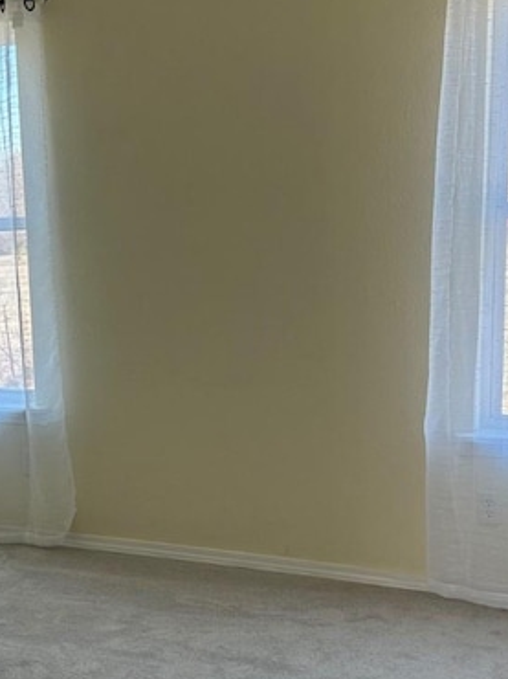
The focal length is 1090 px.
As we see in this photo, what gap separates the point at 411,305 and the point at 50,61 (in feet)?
5.53

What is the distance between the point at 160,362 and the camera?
13.9 feet

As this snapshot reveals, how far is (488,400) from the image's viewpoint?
12.4ft

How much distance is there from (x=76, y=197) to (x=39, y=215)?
0.16 metres

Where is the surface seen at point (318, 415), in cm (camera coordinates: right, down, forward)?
(23, 28, 403)

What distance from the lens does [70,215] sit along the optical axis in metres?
4.30

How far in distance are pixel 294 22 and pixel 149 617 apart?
2.11m

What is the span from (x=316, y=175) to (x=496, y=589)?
1.57m

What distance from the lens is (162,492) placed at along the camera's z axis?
4.30 metres

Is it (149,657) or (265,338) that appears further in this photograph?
(265,338)

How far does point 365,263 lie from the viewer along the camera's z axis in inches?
154

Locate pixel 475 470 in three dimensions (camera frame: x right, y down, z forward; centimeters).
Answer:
(75, 45, 378)

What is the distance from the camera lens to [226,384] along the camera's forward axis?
415 centimetres

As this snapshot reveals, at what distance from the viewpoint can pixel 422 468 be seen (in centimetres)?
391

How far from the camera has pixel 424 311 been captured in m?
3.85

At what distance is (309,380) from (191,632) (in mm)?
1035

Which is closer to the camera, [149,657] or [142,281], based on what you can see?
[149,657]

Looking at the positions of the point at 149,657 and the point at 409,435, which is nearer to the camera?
the point at 149,657

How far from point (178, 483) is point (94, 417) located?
0.45 meters

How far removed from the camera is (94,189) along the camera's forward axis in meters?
4.26

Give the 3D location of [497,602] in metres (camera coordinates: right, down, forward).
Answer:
(0.83, 0.90, 3.76)
